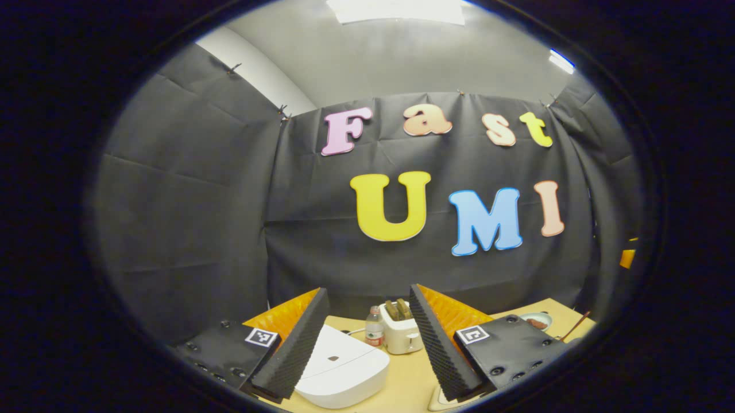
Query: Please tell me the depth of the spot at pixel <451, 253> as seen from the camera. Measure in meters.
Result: Roughly 0.673 meters.
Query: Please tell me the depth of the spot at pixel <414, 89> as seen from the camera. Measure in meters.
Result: Roughly 2.035 meters.
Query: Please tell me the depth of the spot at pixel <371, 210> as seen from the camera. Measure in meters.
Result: Roughly 0.759 meters.
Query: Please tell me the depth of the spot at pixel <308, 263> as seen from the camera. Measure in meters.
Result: Roughly 0.775 meters.
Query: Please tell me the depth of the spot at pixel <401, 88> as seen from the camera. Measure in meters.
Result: Roughly 2.054 meters.
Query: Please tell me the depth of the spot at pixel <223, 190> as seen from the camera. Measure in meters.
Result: Roughly 0.650 meters.
